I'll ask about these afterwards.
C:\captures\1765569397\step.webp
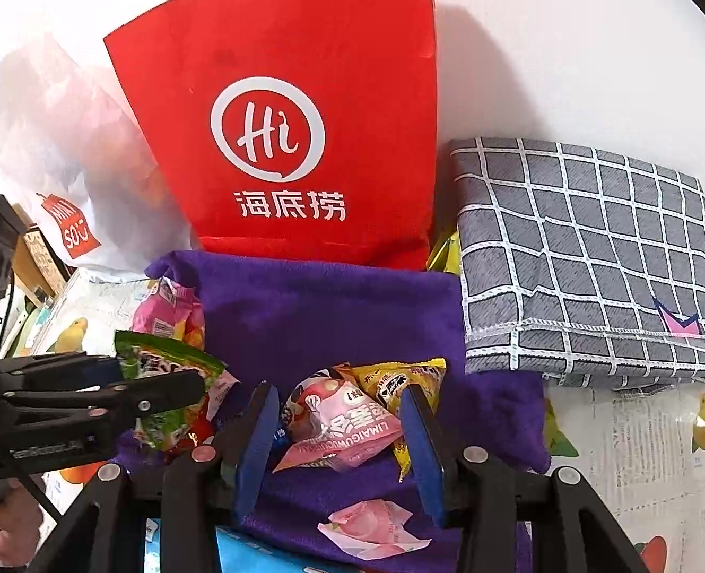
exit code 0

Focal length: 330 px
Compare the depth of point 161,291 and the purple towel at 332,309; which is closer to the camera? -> Point 161,291.
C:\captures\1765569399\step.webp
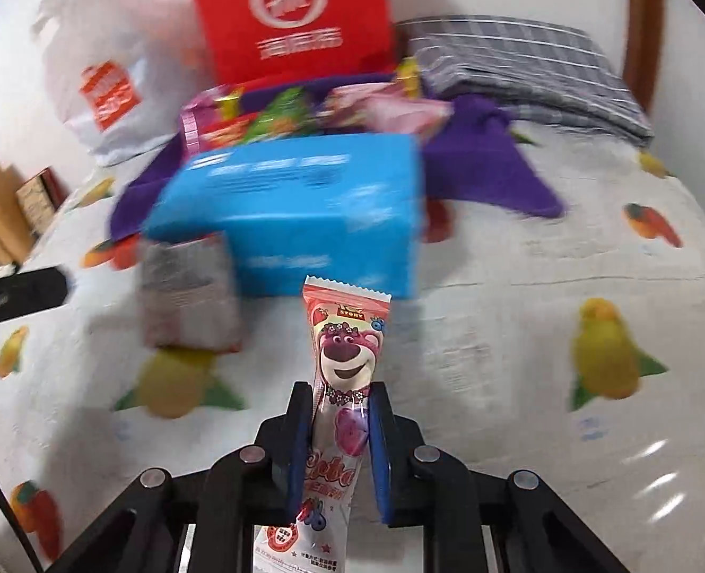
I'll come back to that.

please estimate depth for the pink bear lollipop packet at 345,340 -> 12 cm.
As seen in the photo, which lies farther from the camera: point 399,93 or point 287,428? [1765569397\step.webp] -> Point 287,428.
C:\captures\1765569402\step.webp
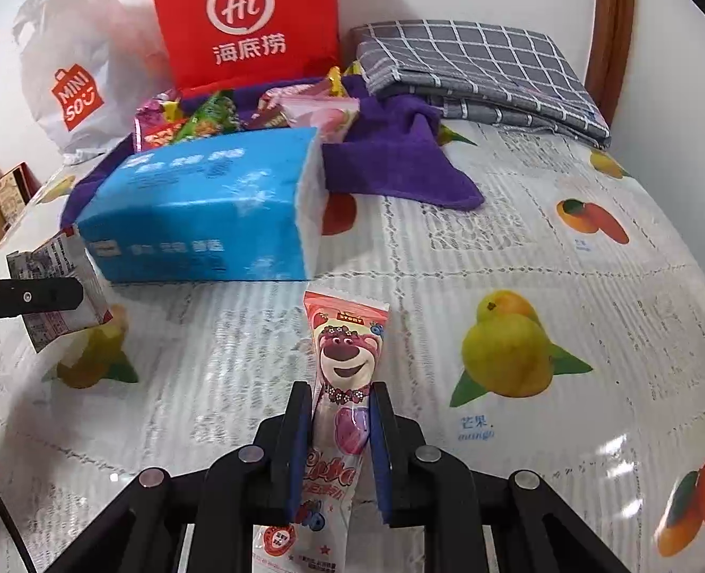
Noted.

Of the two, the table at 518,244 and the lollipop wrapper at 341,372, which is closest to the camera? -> The lollipop wrapper.
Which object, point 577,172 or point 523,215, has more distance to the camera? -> Point 577,172.
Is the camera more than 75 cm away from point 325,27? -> No.
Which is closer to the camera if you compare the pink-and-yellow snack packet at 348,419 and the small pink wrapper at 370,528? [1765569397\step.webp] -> The small pink wrapper.
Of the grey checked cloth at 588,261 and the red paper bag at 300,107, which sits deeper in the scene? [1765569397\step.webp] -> The grey checked cloth.
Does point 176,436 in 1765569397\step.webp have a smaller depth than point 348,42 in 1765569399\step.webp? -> Yes.
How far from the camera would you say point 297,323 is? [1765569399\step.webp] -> 17 cm.
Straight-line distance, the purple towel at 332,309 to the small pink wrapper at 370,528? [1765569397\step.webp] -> 18 cm.
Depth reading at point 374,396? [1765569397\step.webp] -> 19 cm.
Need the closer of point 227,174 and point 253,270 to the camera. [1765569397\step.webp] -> Point 227,174.
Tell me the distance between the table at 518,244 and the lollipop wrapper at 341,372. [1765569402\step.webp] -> 16 cm.
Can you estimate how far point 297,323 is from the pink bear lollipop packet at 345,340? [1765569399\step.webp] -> 6 cm.
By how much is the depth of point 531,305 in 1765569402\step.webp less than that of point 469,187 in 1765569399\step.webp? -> 5 cm.
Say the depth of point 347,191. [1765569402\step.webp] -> 24 cm.
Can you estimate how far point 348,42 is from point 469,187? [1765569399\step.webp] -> 26 cm.
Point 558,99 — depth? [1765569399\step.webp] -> 27 cm.
